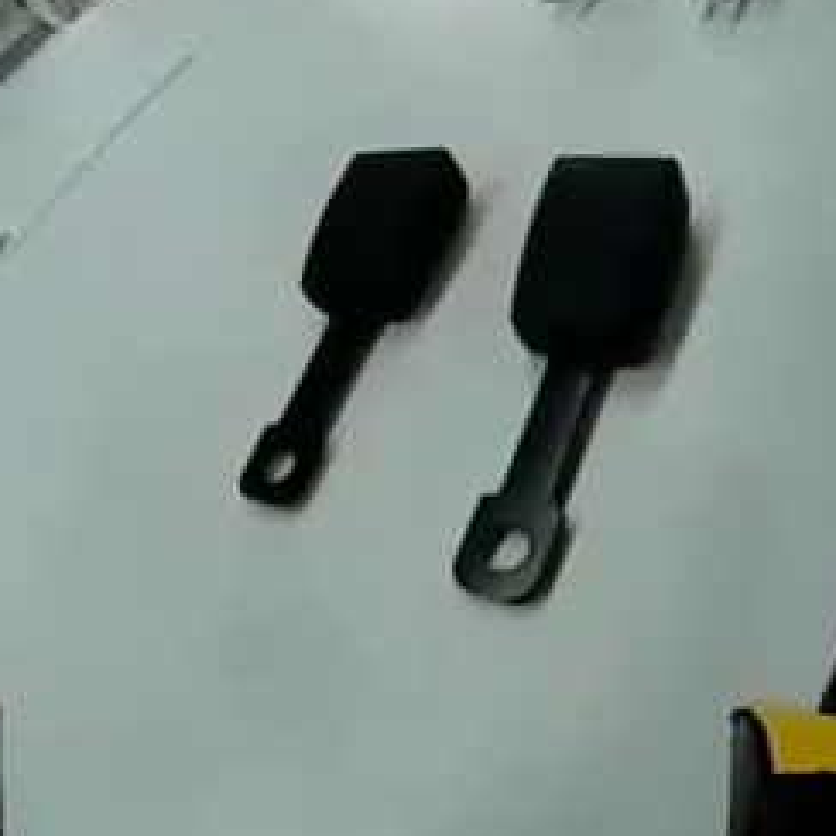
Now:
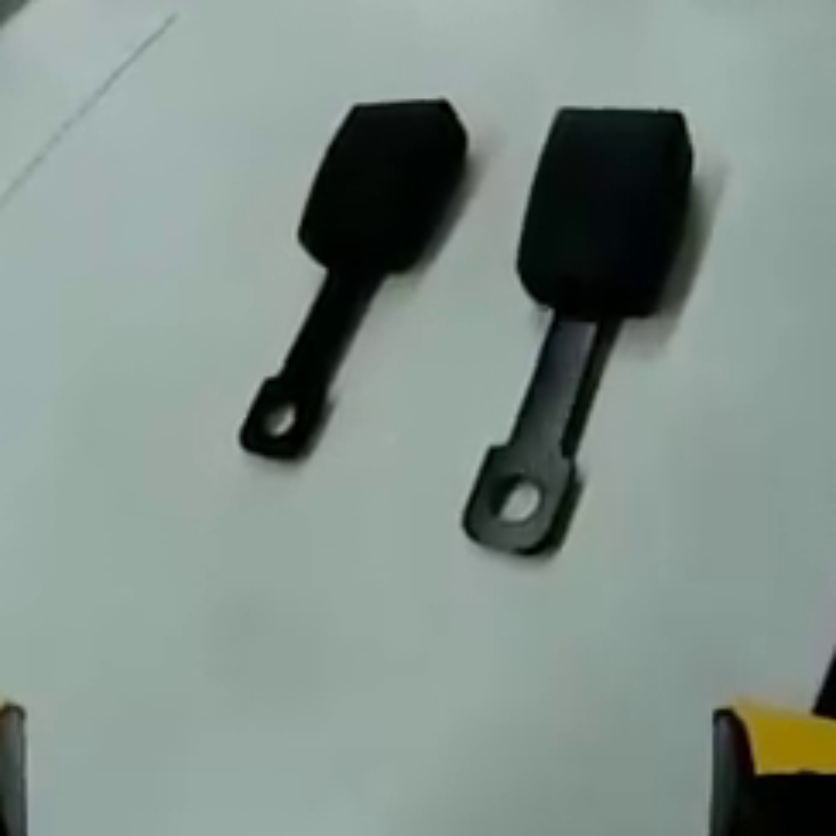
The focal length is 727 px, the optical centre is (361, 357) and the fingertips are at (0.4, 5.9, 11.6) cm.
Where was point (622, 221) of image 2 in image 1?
[617, 269]
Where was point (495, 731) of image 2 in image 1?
[484, 774]
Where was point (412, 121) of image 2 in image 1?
[412, 170]
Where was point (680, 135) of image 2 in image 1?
[675, 181]
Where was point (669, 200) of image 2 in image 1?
[665, 246]
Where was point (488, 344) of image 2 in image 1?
[483, 392]
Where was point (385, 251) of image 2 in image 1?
[385, 300]
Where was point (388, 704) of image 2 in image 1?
[380, 745]
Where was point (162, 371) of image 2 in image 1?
[169, 414]
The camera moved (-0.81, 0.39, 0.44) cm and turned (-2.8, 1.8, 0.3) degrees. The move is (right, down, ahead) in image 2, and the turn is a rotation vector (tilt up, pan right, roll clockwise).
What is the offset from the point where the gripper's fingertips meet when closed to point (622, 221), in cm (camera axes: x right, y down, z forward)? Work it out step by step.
In image 1: (617, 269)
Lens distortion: too large to triangulate
Depth by eye ≈ 21.3 cm
Right of the camera ≈ 8.1 cm
Down from the camera ≈ -4.2 cm
Offset = (right, down, depth) - fingertips = (8.1, -4.2, 21.3) - (0.4, 5.9, 11.6) = (7.7, -10.1, 9.7) cm
Would the fingertips close on that exact spot? no
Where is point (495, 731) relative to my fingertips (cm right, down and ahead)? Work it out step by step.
In image 1: (484, 774)
Lens distortion: large, but it has little effect on this depth
Corrected for the turn = (484, 774) rotated by (2.8, -1.8, -0.3) degrees = (460, 726)
Shift in x = 460 - 495 = -35 px
Pixels from centre = 460 - 361 = 99 px
Depth = (focal length · move right - pixels from centre · move ahead) / shift = (727 · (-0.81) - 99 · 0.44) / (-35) = (-588.87 - 43.56) / (-35) = -632.43 / (-35) = 18.1 cm
Right of the camera ≈ 3.7 cm
Down from the camera ≈ 10.4 cm
Offset = (right, down, depth) - fingertips = (3.7, 10.4, 18.1) - (0.4, 5.9, 11.6) = (3.3, 4.5, 6.5) cm
Would the fingertips close on that exact spot? no
